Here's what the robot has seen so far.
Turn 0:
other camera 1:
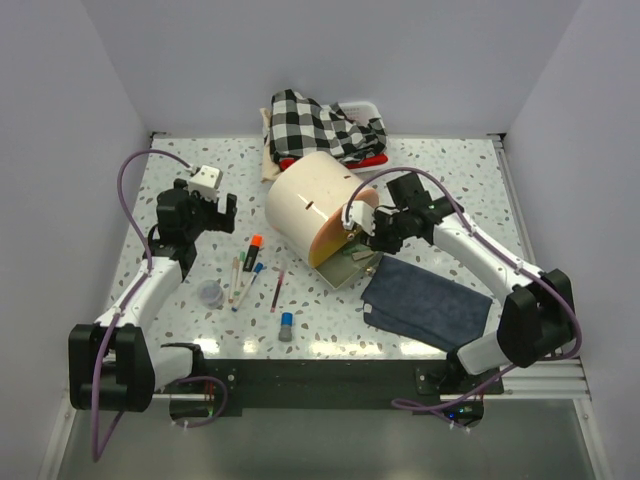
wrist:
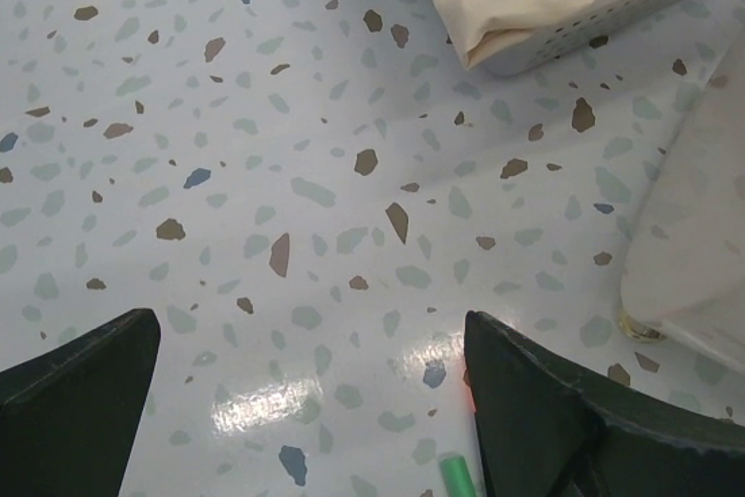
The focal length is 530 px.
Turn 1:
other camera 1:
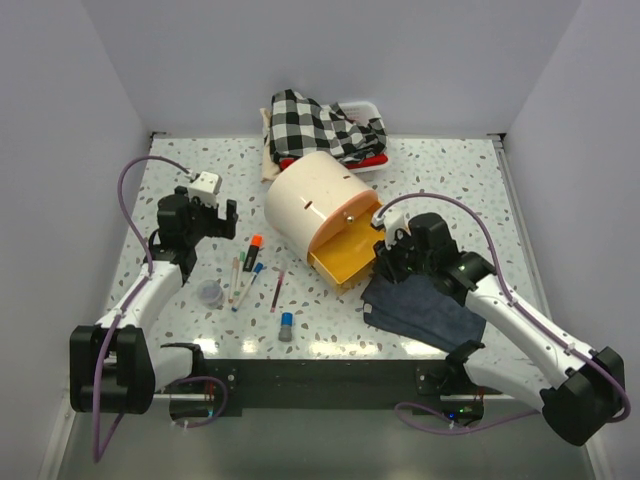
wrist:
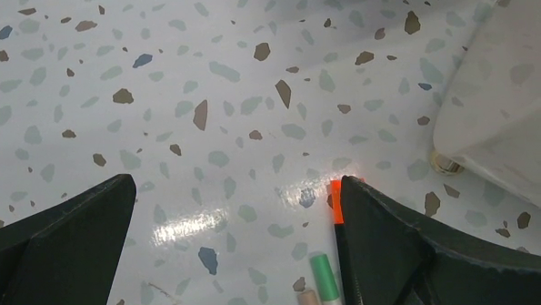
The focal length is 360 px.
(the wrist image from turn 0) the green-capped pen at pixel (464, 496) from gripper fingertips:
167 millimetres
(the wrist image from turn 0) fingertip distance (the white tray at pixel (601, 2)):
203 millimetres
